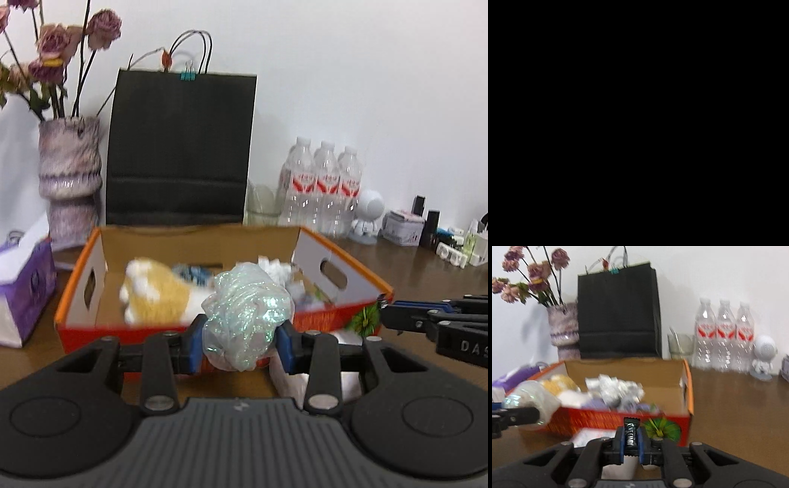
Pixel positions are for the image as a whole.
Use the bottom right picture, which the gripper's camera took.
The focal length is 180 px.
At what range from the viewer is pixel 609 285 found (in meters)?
0.494

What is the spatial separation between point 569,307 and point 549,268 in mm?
160

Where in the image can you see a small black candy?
(631, 435)

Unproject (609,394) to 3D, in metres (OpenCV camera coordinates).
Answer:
(-0.049, 0.043, 0.284)

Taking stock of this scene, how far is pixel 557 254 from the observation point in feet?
1.382

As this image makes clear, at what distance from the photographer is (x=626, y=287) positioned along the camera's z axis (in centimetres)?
47.8

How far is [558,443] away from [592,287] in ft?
1.484

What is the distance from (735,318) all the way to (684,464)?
1.792 ft

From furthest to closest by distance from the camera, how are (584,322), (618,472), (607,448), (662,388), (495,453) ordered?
(584,322), (662,388), (495,453), (618,472), (607,448)

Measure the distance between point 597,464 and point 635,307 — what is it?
18.28 inches

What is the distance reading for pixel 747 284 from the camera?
0.457m

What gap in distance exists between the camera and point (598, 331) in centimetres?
53.9

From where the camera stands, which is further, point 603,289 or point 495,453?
point 603,289

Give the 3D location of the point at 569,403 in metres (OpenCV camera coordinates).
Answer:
(-0.116, 0.057, 0.274)

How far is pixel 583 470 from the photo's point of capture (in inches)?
2.31

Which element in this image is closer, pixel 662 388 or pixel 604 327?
pixel 662 388

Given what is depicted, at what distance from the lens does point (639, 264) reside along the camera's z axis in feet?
1.442

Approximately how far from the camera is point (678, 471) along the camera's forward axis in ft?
0.200
